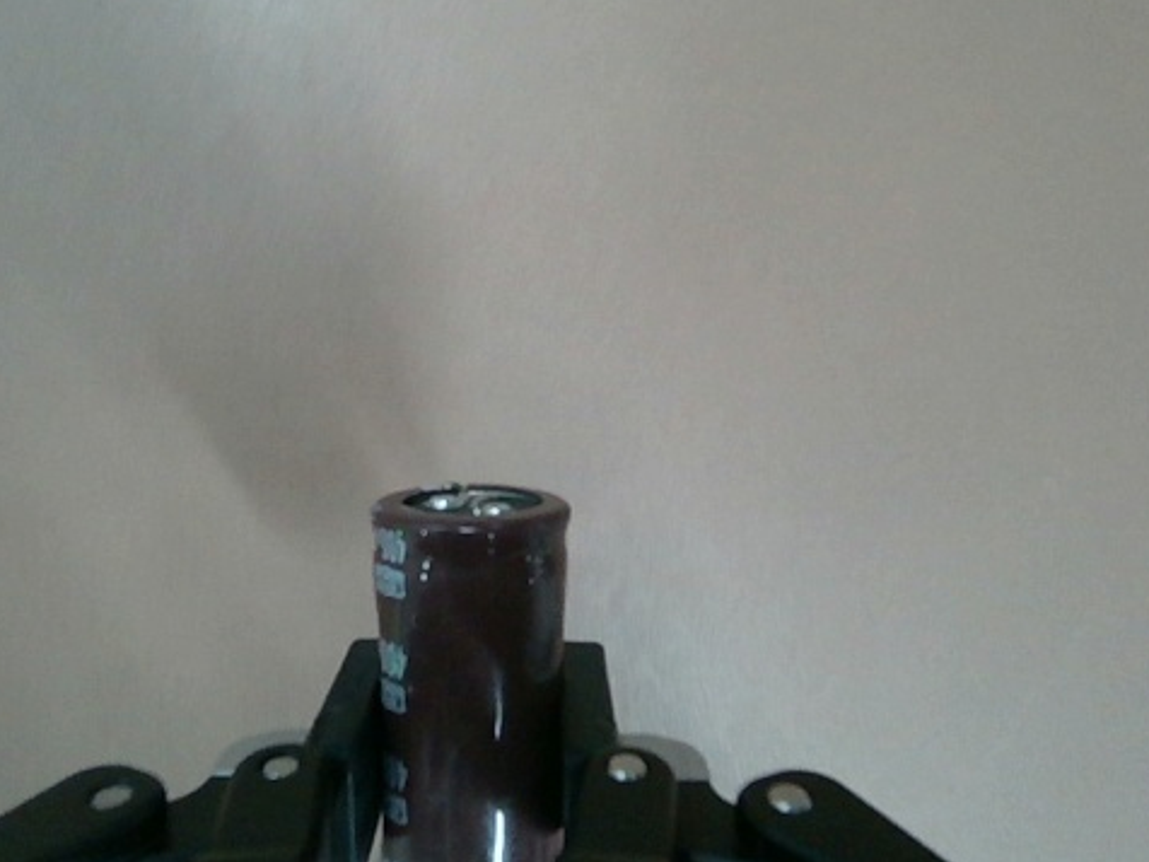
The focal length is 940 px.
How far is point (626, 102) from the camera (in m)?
0.218
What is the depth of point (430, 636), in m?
0.130
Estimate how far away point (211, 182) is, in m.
0.206
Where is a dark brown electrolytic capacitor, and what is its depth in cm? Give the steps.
Pixel: (464, 607)
Endpoints: (382, 712), (563, 712)
Span in pixels = 563 − 382 = 181 px
Actual span ≈ 2.6 cm
Distance = focal length × actual span ÷ span in pixels = 940 × 2.6 ÷ 181 = 13.5 cm
